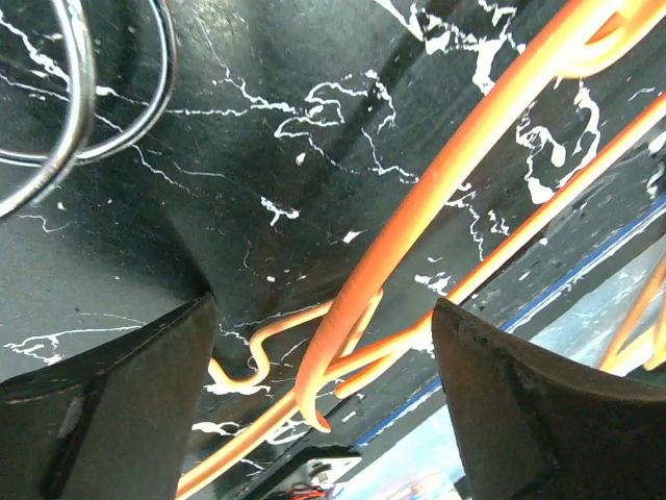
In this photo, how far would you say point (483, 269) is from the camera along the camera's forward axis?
20.2cm

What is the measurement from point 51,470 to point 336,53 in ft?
0.354

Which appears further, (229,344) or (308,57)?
(229,344)

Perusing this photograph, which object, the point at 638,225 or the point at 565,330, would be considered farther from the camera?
the point at 565,330

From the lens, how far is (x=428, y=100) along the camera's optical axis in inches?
5.06

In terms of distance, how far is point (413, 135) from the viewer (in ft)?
0.446

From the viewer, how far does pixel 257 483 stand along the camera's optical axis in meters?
0.300

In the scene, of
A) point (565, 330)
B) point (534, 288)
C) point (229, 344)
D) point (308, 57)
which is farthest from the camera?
point (565, 330)

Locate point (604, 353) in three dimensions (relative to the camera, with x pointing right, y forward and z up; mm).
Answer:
(332, 480, -120)

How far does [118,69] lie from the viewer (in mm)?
89

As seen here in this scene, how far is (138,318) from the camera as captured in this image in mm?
141

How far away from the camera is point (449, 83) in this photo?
0.419 feet

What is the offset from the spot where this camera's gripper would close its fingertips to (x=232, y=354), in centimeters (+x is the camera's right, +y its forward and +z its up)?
(-3.8, 2.7, -2.5)

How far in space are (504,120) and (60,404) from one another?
0.338ft

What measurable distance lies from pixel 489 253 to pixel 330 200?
10.7cm

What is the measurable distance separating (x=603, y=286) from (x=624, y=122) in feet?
0.585

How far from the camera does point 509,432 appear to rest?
0.084m

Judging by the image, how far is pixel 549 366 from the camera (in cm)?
8.3

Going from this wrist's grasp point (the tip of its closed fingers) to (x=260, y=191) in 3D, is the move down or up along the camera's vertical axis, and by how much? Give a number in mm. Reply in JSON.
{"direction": "up", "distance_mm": 38}

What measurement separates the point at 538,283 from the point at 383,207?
0.165m

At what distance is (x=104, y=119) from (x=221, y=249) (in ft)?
0.175

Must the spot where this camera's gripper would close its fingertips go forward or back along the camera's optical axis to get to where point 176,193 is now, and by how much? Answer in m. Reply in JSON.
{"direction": "back", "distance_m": 0.034}

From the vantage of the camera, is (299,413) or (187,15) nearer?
(187,15)

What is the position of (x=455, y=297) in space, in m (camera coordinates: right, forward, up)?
(0.066, 0.208, -0.023)

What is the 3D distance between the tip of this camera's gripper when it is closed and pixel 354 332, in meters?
0.048

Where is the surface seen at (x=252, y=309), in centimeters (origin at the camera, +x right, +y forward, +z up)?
(-2.9, 16.2, -2.3)

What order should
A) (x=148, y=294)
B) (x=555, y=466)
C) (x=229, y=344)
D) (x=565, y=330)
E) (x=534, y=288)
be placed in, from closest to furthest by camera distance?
(x=555, y=466) < (x=148, y=294) < (x=229, y=344) < (x=534, y=288) < (x=565, y=330)
